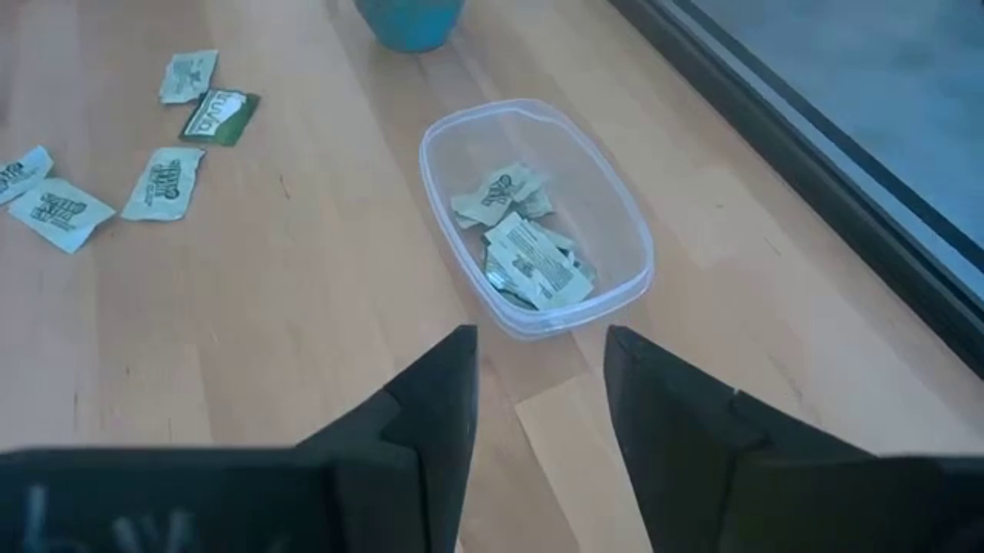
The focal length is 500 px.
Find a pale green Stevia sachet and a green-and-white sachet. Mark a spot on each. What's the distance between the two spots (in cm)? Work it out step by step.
Pale green Stevia sachet: pixel (56, 208), depth: about 30.5 cm
Green-and-white sachet: pixel (165, 183), depth: about 31.9 cm
Gap in the image plane: about 6.1 cm
Depth gap = 31.9 - 30.5 = 1.4 cm
Straight-line distance = sqrt(gap in the image plane^2 + depth gap^2) = sqrt(6.1^2 + 1.4^2) = 6.3 cm
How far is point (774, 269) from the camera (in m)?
0.30
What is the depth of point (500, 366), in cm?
26.5
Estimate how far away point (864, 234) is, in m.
0.31
